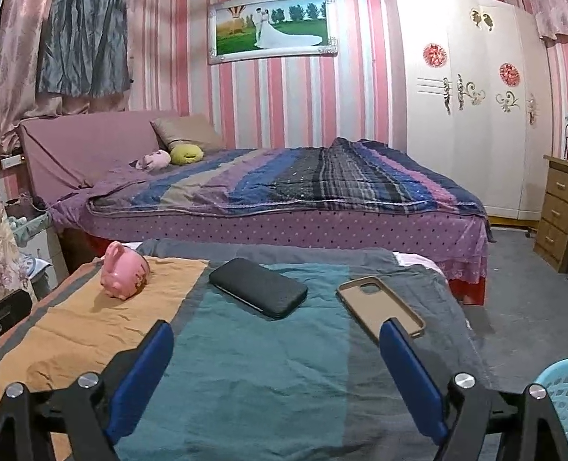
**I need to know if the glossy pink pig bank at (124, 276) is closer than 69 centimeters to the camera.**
yes

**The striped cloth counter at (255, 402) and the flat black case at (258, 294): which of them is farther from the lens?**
the flat black case

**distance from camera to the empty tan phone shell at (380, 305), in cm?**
39.3 centimeters

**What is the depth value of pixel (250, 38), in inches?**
98.9 inches

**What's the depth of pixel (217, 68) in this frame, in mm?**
2678 millimeters

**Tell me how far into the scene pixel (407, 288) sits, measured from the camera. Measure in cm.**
42.1 centimeters

